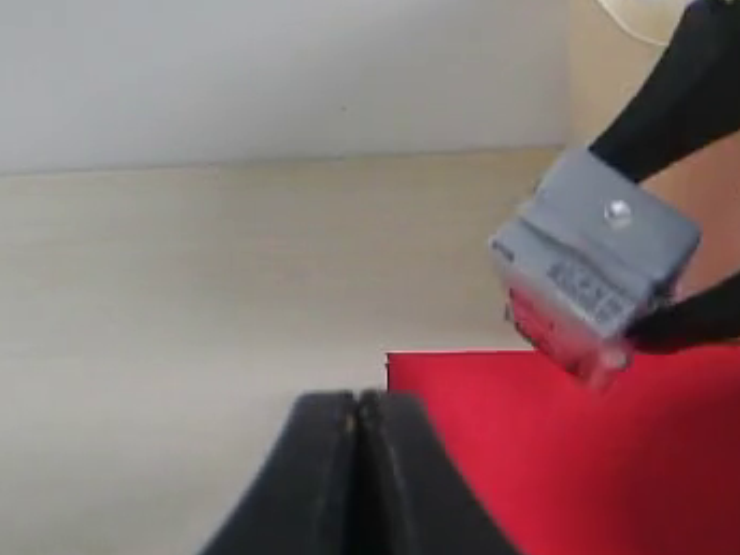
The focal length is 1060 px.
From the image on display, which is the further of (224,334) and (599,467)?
(224,334)

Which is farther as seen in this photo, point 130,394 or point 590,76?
point 590,76

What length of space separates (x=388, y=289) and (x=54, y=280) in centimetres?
18.6

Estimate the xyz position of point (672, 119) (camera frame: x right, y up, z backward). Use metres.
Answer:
(0.080, 0.042, -0.280)

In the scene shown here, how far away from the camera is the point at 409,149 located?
28.23 inches

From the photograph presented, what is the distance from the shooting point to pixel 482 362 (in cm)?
49.6

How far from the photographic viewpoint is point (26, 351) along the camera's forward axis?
0.529 meters

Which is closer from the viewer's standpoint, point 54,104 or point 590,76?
point 590,76

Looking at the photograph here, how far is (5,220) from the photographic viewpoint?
658mm

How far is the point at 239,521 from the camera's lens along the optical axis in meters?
0.089

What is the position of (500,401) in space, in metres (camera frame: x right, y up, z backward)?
(0.057, -0.054, -0.470)

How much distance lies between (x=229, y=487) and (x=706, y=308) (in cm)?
23.0

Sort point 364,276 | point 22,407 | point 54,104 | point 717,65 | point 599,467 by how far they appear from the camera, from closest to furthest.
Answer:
point 717,65 → point 599,467 → point 22,407 → point 364,276 → point 54,104

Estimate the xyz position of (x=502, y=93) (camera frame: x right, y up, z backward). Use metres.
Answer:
(0.088, 0.122, -0.698)

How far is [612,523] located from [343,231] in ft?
0.887

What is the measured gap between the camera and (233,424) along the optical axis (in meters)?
0.472

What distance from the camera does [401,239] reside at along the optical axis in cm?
61.4

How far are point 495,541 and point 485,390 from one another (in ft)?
1.289

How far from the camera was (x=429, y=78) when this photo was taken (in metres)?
0.690

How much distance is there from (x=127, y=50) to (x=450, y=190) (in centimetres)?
22.6

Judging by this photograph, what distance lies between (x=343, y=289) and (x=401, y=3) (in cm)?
20.7

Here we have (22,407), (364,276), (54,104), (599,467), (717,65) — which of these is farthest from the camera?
(54,104)

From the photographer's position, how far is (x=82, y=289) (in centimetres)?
58.0
